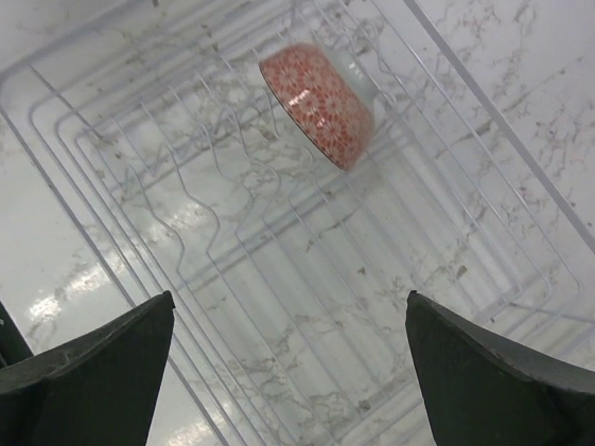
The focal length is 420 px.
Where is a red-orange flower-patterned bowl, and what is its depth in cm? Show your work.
Position in the image: (320, 86)
Endpoints: (289, 46), (367, 144)
Size in the image = sqrt((367 - 289)^2 + (144 - 46)^2) = 125 px
Actual size: about 9.4 cm
Depth = focal length * actual size / size in the image = 420 * 9.4 / 125 = 31.6 cm
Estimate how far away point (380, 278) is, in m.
0.407
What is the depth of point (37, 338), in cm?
38.1
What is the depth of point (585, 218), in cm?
42.9
